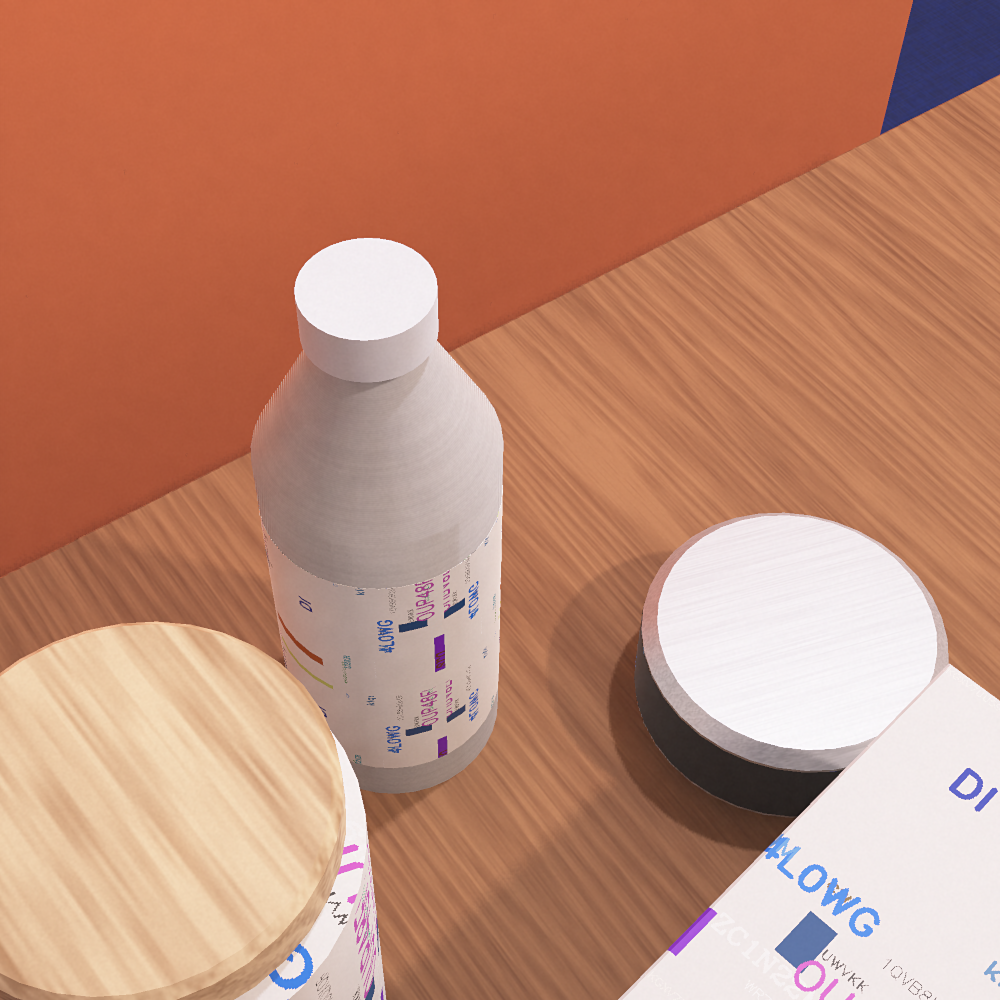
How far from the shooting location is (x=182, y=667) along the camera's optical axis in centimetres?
32.5

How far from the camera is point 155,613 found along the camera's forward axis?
0.504 meters

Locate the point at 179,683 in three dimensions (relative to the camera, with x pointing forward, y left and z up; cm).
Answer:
(32.2, 6.2, -3.5)

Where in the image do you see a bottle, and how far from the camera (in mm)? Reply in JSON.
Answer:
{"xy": [384, 520], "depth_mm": 372}

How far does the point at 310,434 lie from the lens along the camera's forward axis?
0.368 metres

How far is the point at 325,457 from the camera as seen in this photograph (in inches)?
14.46

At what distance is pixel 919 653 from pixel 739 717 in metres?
0.055

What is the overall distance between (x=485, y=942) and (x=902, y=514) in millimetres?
194

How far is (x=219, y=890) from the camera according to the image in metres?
0.297

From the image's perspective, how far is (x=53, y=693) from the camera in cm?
32.1

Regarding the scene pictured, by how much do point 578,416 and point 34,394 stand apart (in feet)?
0.886

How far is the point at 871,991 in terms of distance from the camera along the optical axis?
34.3 cm

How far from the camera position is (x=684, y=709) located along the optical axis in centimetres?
44.9

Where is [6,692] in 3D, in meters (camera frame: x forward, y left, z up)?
(0.321, 0.095, -0.037)

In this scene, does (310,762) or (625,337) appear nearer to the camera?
(310,762)

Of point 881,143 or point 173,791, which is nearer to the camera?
point 173,791

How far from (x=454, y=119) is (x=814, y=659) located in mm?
374

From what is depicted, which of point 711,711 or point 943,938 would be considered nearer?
point 943,938
